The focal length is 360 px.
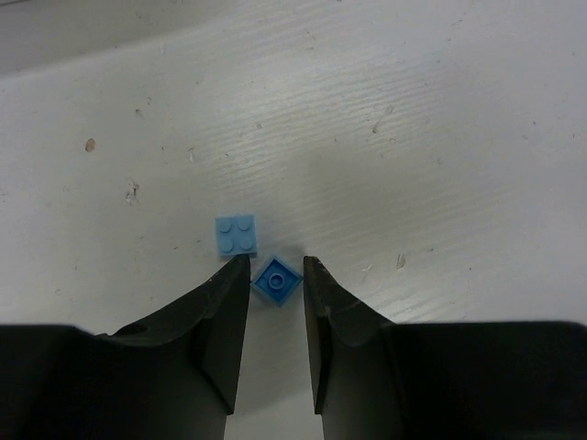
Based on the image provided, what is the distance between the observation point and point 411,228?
0.163 metres

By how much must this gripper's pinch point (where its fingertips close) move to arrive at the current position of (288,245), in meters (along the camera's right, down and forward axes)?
(0.003, -0.007, 0.008)

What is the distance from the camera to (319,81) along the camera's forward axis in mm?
162

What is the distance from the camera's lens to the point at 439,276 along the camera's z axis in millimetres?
164

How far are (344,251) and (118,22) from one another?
140mm

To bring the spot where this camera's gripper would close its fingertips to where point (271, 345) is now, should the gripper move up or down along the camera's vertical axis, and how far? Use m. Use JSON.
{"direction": "down", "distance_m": 0.035}

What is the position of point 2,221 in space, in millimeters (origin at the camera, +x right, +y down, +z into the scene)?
(-120, -2, 146)

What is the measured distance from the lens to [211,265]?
0.503ft

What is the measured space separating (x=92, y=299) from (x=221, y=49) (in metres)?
0.121

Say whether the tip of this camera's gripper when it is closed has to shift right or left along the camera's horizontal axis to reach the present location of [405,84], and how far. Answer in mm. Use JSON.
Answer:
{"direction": "right", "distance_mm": 57}

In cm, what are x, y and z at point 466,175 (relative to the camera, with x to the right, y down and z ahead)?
(8.0, -2.3, 16.7)

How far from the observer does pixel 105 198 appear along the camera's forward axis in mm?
150

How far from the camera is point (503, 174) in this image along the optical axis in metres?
0.169

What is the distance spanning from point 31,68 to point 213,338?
149 mm

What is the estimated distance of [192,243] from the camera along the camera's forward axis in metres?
0.153

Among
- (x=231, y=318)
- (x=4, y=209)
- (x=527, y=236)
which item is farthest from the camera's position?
(x=527, y=236)

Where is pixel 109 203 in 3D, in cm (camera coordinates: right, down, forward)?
(-7.8, -0.9, 15.0)

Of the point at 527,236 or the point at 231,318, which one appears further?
the point at 527,236

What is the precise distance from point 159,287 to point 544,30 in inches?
8.63

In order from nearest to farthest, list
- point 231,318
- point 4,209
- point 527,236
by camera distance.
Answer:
point 231,318, point 4,209, point 527,236

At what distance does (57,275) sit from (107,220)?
30 mm

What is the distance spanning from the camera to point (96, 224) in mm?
149

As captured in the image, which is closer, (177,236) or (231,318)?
(231,318)

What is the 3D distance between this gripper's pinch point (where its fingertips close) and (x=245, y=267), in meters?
0.020

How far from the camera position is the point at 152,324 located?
0.078m

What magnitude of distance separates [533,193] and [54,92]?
0.725ft
